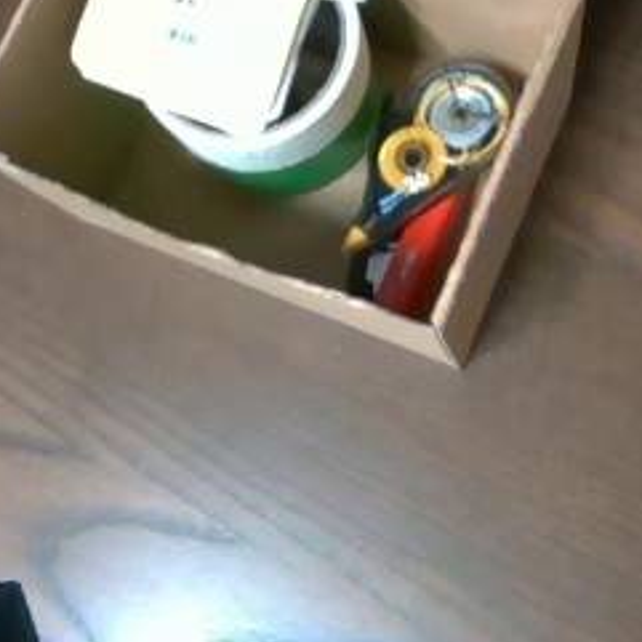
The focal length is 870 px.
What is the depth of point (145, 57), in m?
0.311
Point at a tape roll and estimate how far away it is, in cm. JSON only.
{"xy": [307, 147], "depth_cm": 33.8}
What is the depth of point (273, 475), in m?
0.377
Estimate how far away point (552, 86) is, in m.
0.311
